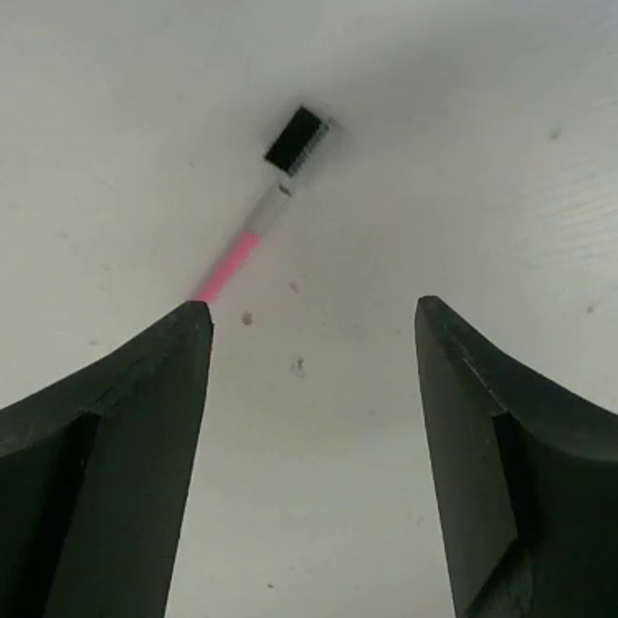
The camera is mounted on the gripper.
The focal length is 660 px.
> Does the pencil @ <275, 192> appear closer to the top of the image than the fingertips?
yes
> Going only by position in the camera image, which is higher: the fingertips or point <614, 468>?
the fingertips
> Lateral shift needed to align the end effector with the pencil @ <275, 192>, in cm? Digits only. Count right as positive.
-1.6
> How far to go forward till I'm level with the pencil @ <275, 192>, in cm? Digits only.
7.6
